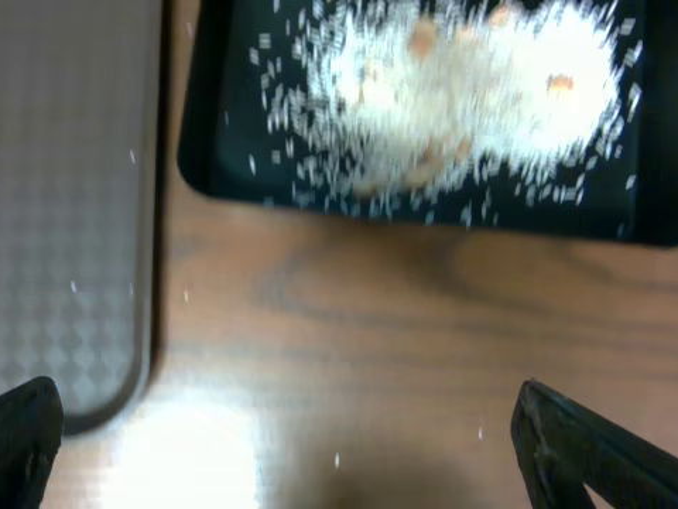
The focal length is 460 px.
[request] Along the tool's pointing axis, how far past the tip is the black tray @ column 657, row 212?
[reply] 16.7 cm
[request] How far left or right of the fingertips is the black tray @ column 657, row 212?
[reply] 20.7 cm to the right
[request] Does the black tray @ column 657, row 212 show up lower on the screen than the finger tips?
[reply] no
